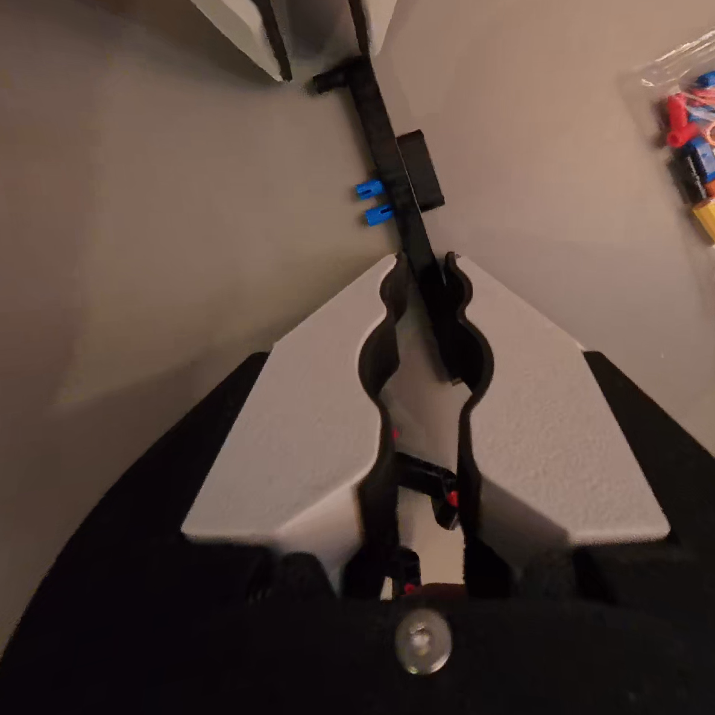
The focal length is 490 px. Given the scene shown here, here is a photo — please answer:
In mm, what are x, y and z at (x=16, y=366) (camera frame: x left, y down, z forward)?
(100, 1, 165)

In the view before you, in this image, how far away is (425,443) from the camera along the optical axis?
169mm

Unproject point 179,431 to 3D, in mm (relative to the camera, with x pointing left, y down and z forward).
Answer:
(27, 11, 84)

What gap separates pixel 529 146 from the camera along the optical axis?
140mm

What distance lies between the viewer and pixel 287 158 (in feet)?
0.474

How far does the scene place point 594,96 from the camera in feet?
0.441

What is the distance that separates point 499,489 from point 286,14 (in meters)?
0.139

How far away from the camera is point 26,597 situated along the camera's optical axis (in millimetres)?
188

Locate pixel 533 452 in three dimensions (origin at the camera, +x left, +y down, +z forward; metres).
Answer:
(-0.028, 0.014, 0.073)

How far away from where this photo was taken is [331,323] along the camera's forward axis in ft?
0.340

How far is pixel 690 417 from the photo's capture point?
16.3 centimetres

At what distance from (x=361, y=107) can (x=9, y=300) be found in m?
0.118

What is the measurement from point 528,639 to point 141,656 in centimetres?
3.8

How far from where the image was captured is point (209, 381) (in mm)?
165

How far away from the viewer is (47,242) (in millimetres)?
154
